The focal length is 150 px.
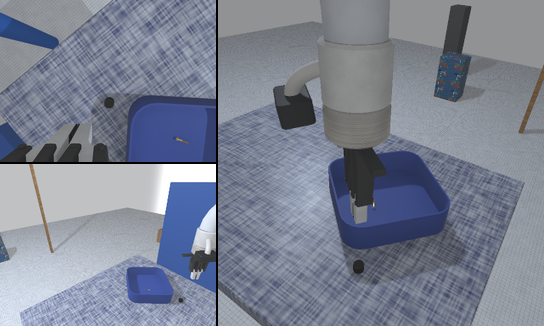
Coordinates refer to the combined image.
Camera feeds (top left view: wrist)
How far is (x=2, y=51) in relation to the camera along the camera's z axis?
1123mm

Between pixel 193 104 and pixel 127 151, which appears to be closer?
pixel 193 104

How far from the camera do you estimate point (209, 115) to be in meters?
0.247

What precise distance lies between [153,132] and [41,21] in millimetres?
1114

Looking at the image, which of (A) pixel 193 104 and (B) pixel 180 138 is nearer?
(A) pixel 193 104

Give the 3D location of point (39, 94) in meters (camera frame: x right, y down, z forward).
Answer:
(-0.118, 0.023, 0.266)

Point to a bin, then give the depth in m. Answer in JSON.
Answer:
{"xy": [191, 127], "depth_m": 0.251}

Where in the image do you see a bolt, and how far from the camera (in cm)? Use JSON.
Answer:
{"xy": [181, 140], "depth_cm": 25.1}

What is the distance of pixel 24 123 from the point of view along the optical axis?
274 millimetres

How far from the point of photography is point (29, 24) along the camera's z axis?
1.089 metres

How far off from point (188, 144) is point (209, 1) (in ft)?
0.780

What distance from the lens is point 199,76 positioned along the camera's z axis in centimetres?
24.5

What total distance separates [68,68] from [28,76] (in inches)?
2.82

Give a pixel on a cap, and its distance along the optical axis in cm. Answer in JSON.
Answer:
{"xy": [109, 102], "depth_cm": 24.7}

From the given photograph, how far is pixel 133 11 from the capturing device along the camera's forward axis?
0.793 feet

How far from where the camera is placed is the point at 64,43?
25.4 cm

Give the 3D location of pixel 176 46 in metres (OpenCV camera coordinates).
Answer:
(0.113, -0.056, 0.243)

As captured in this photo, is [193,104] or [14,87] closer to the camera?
[193,104]

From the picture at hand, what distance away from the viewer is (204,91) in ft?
0.810

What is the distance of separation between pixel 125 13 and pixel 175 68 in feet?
0.402
